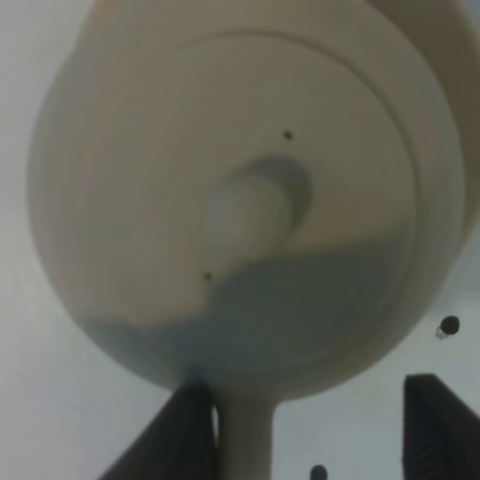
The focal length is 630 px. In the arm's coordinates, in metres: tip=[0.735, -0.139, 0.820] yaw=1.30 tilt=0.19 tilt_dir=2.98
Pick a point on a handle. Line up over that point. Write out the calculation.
Handle: at (247, 448)
Where the gripper would land: (288, 309)
Offset right in the picture ≈ -0.009 m
Offset up in the picture ≈ -0.006 m
Picture right, in the arm's axes = (cos(yaw), sin(yaw)) = (cos(1.30), sin(1.30)) = (0.267, 0.964)
Picture up, in the arm's axes = (-sin(yaw), cos(yaw)) = (-0.964, 0.267)
Move = offset right × picture right + offset up × picture up = -0.009 × (0.267, 0.964) + (-0.006) × (-0.964, 0.267) = (0.003, -0.010) m
Target = tip + move = (0.735, -0.139) + (0.003, -0.010) = (0.738, -0.149) m
Length of the move = √(0.003² + (-0.010)²) = 0.010 m
Lined up to begin with (within 0.02 m)? 0.010 < 0.02, so yes
